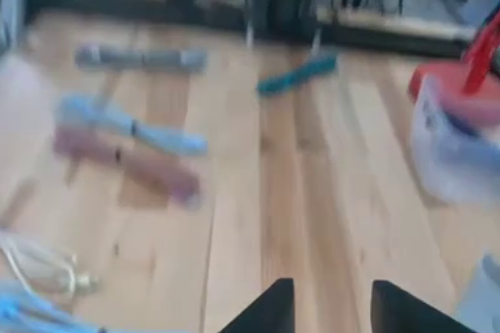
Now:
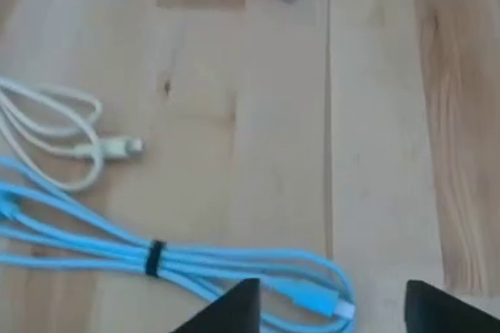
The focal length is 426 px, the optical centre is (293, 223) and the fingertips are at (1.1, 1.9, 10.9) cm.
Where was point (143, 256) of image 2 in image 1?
out of view
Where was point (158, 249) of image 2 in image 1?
out of view
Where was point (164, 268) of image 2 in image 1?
out of view
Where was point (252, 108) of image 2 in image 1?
[165, 263]
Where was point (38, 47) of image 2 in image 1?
[41, 224]
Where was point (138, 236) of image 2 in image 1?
[91, 327]
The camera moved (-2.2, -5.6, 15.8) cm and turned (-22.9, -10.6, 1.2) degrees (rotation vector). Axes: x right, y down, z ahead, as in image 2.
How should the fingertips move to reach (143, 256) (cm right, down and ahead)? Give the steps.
Same point in image 1: out of view, so can't triangulate
Depth by eye ≈ 16.6 cm
Right of the camera = (x - centre x) * depth / focal length = (143 - 293) * 16.6 / 426 = -5.8 cm
Down from the camera = (y - centre y) * depth / focal length = (256 - 223) * 16.6 / 426 = 1.3 cm
From the fingertips = (right, down, depth) - fingertips = (-5.8, 1.3, 16.6) - (1.1, 1.9, 10.9) = (-6.9, -0.6, 5.7) cm
Between the fingers? no
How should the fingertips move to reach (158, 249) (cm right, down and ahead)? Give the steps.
Same point in image 1: out of view, so can't triangulate
Depth by eye ≈ 16.6 cm
Right of the camera = (x - centre x) * depth / focal length = (158 - 293) * 16.6 / 426 = -5.3 cm
Down from the camera = (y - centre y) * depth / focal length = (249 - 223) * 16.6 / 426 = 1.0 cm
From the fingertips = (right, down, depth) - fingertips = (-5.3, 1.0, 16.6) - (1.1, 1.9, 10.9) = (-6.4, -0.9, 5.7) cm
Between the fingers? no
